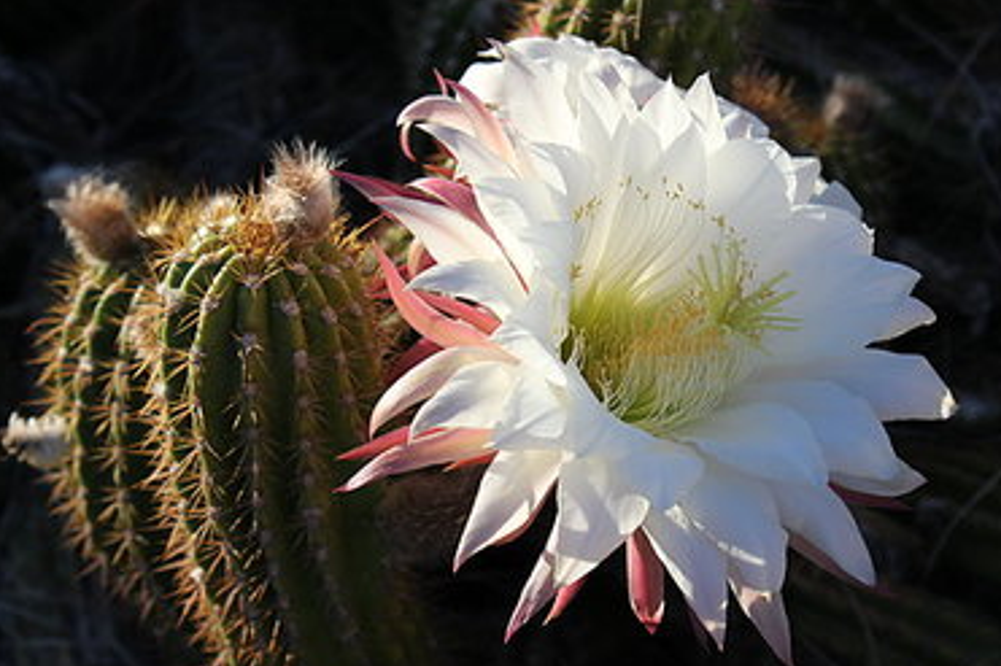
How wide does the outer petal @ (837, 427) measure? ~16 mm.
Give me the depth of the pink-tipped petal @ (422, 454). ~499 mm.
